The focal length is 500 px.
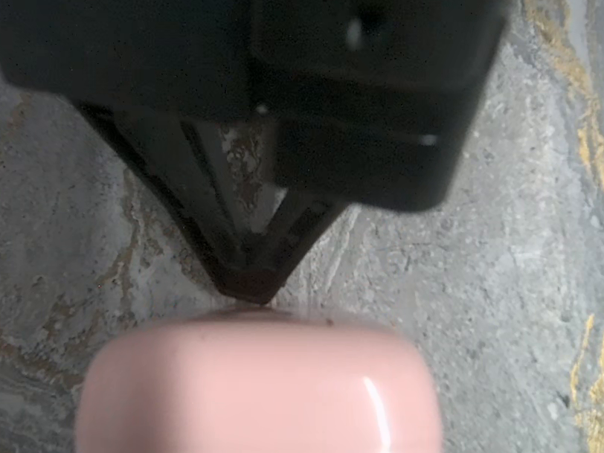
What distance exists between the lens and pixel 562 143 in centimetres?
14.8

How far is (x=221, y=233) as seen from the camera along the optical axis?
116 millimetres

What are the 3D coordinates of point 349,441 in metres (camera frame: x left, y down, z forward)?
(-0.006, 0.026, 0.065)

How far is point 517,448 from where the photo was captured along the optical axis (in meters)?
0.139

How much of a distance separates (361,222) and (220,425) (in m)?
0.091

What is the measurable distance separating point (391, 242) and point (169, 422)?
3.71 inches

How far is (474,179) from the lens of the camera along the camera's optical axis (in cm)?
14.7

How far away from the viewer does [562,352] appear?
0.141 metres

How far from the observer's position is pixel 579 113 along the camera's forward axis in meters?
0.149

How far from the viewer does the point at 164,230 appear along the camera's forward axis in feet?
0.484

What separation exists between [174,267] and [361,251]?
0.181 feet

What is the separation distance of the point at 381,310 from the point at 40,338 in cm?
10.2

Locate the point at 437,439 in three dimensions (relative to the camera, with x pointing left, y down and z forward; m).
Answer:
(-0.019, 0.028, 0.071)

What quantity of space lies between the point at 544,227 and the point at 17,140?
6.30 inches

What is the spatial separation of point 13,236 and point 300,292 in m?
0.091

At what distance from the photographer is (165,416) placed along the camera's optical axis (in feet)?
0.211

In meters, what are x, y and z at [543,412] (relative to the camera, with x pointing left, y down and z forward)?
(-0.064, 0.047, 0.140)

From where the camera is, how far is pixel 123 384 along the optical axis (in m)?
0.066
